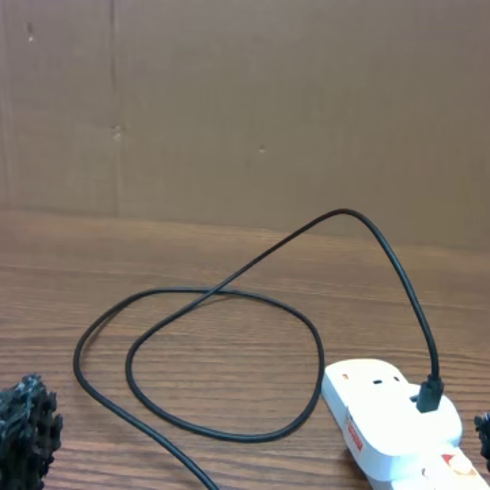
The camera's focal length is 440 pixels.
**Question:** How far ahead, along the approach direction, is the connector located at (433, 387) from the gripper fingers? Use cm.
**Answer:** 13.2 centimetres

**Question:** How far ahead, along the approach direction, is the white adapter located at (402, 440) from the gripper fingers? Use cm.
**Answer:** 11.4 centimetres

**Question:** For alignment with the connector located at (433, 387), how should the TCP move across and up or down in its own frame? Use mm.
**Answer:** right 91 millimetres, then down 115 millimetres

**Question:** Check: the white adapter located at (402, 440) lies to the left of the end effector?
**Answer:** no

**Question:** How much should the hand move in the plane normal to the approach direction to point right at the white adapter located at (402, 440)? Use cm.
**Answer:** right 7.1 centimetres, then down 13.9 centimetres

